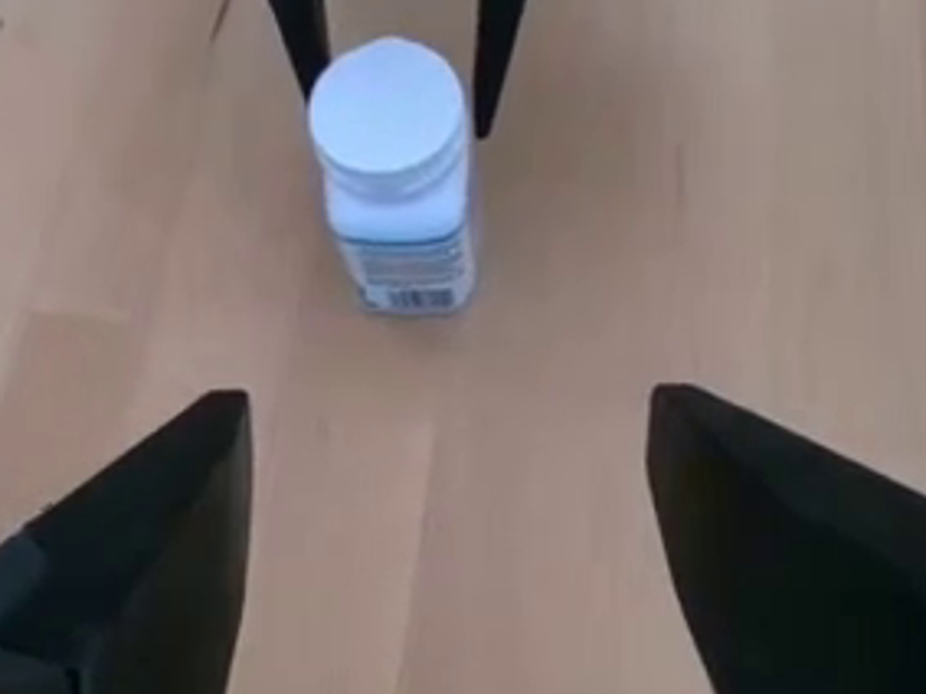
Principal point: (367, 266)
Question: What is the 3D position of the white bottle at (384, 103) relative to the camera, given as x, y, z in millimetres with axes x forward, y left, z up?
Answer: (265, -4, 39)

